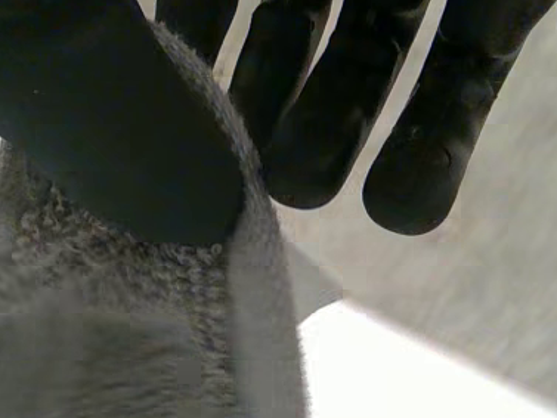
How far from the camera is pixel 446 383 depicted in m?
0.58

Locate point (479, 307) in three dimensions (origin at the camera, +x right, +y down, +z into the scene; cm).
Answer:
(20.8, 10.4, 62.6)

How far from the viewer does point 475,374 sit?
622mm

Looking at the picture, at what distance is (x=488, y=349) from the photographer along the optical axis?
0.63 metres

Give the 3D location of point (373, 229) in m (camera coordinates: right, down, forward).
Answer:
(0.098, 0.023, 0.628)

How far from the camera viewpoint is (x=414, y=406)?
517mm

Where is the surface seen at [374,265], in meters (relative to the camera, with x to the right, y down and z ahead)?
(0.102, 0.061, 0.636)

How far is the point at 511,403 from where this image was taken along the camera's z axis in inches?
23.49

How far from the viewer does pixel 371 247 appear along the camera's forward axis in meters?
0.63

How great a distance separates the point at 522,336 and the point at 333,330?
0.20 m

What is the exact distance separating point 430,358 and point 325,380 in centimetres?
15.9

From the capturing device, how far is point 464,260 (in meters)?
0.62

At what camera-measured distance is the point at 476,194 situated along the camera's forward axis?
602 mm

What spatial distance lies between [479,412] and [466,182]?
0.728ft

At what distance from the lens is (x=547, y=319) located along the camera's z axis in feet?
2.02
